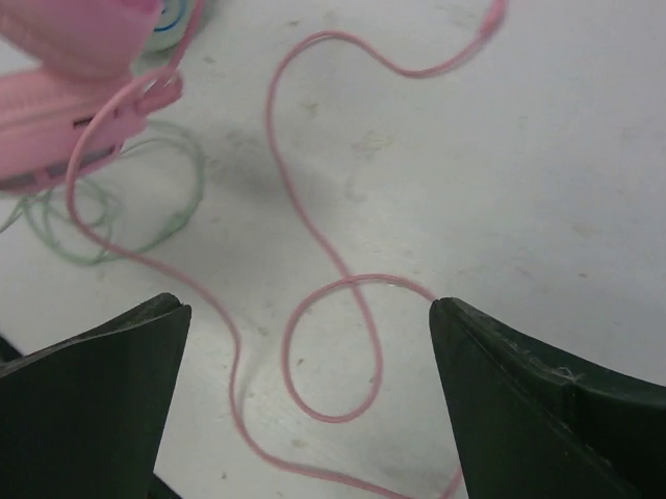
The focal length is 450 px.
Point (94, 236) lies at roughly 43.9 cm from the camera.
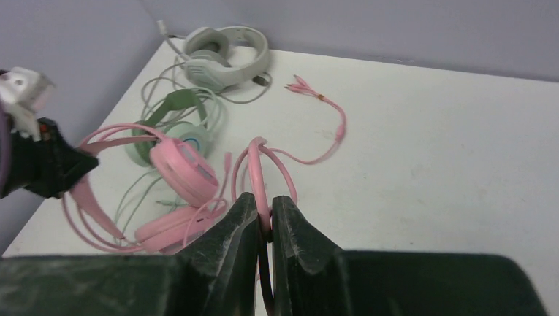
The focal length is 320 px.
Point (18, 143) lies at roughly 34.1 cm from the camera.
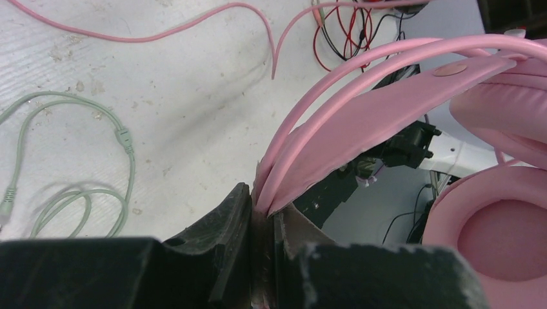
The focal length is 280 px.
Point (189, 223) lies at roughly 39.0 cm from the camera.
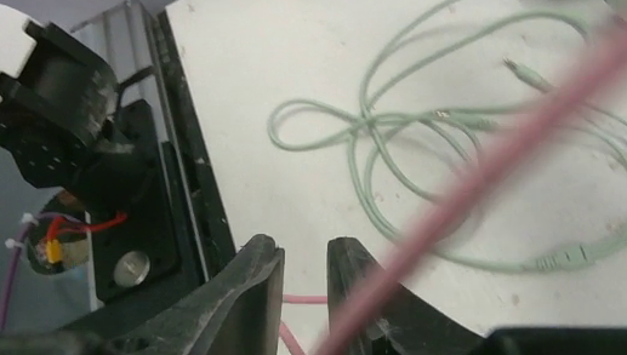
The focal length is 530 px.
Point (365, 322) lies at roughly 8.4 cm from the camera.
